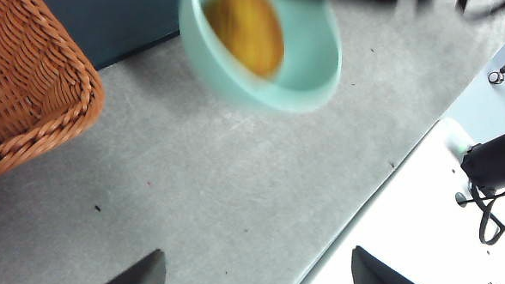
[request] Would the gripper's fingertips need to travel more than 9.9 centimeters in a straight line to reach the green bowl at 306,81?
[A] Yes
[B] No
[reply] [A] Yes
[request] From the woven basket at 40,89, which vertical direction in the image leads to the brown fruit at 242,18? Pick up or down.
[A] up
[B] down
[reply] [A] up
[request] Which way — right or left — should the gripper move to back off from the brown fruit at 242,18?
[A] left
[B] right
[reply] [B] right
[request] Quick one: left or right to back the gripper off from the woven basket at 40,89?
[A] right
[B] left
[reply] [A] right
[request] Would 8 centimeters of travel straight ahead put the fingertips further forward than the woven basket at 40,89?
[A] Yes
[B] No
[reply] [B] No
